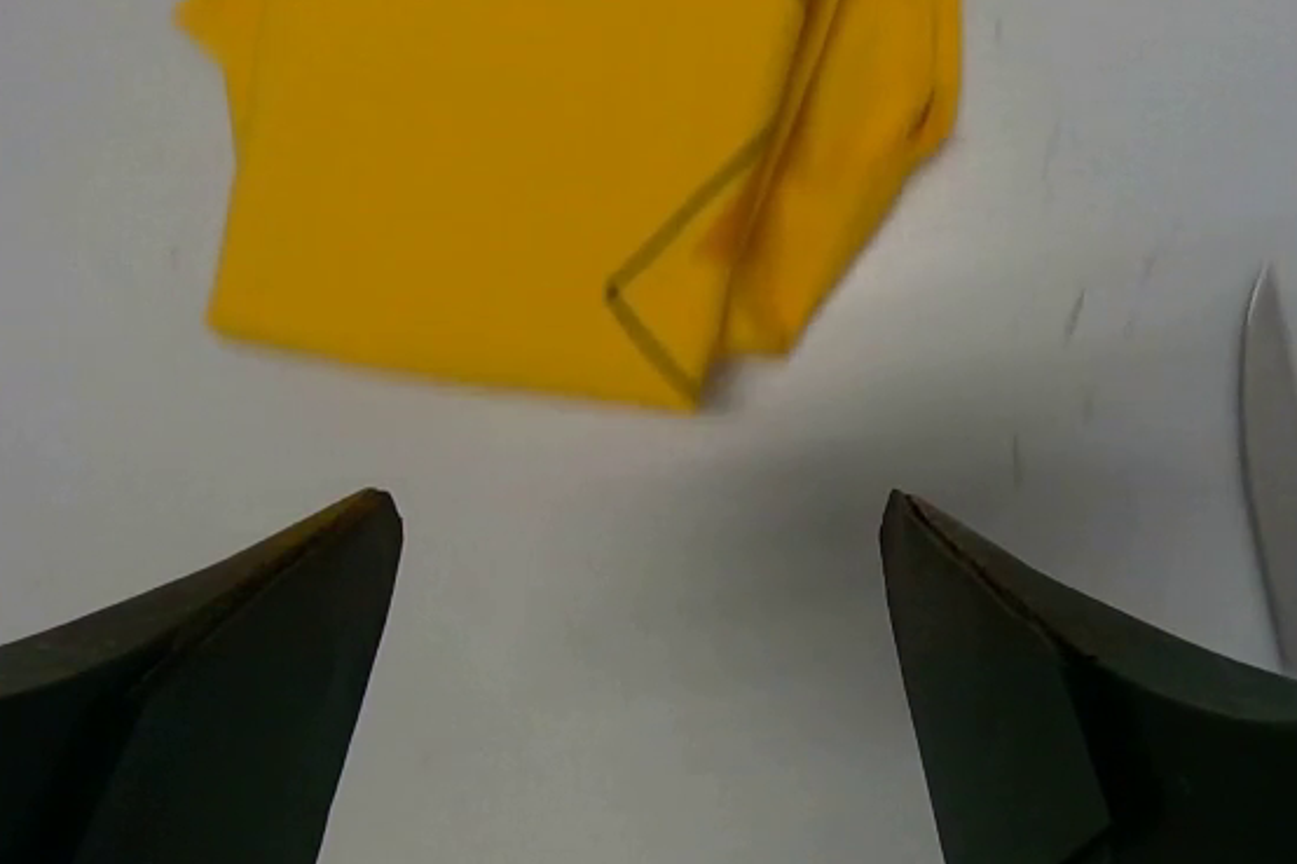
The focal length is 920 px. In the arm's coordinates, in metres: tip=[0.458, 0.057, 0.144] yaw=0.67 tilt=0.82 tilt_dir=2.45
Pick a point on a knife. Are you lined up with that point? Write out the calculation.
Knife: pixel (1288, 516)
Where the gripper would land if lowered straight down: (750, 434)
Offset right in the image ≈ 0.148 m
Offset up in the image ≈ -0.019 m
Image right, in the arm's axes = (cos(yaw), sin(yaw)) = (cos(0.67), sin(0.67)) = (0.784, 0.621)
Image up, in the arm's axes = (-sin(yaw), cos(yaw)) = (-0.621, 0.784)
Move = offset right * image right + offset up * image up = 0.148 * (0.784, 0.621) + (-0.019) * (-0.621, 0.784) = (0.128, 0.077) m
New position = tip + move = (0.458, 0.057) + (0.128, 0.077) = (0.586, 0.134) m
Length of the move = sqrt(0.128^2 + 0.077^2) = 0.149 m
Lined up (within 0.02 m)? 0.149 >= 0.02, so no
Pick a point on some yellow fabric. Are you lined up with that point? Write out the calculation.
Yellow fabric: pixel (586, 101)
Where the gripper would land if lowered straight down: (750, 434)
Offset right in the image ≈ -0.039 m
Offset up in the image ≈ 0.091 m
Image right, in the arm's axes = (cos(yaw), sin(yaw)) = (cos(0.67), sin(0.67)) = (0.784, 0.621)
Image up, in the arm's axes = (-sin(yaw), cos(yaw)) = (-0.621, 0.784)
Move = offset right * image right + offset up * image up = -0.039 * (0.784, 0.621) + 0.091 * (-0.621, 0.784) = (-0.087, 0.047) m
New position = tip + move = (0.458, 0.057) + (-0.087, 0.047) = (0.371, 0.104) m
Length of the move = sqrt((-0.087)^2 + 0.047^2) = 0.099 m
Lined up (within 0.02 m)? 0.099 >= 0.02, so no
